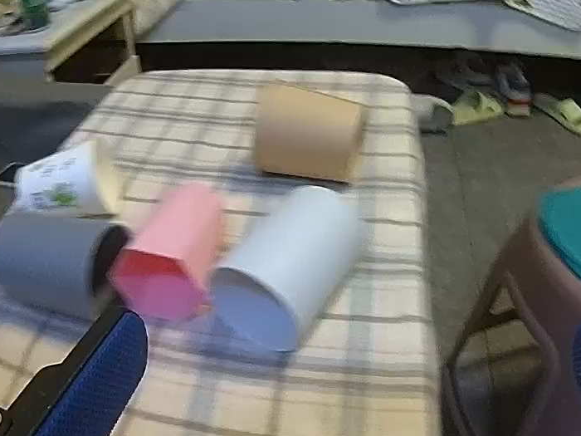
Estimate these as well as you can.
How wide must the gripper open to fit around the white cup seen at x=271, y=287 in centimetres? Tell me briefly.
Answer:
I'd say 6.5 centimeters.
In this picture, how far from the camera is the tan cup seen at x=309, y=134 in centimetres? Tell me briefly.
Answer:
Around 43.5 centimeters.
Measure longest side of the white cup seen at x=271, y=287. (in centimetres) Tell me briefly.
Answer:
Roughly 11.8 centimeters at its longest.
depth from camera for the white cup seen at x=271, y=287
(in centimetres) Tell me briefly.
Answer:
Its depth is about 28.2 centimeters.
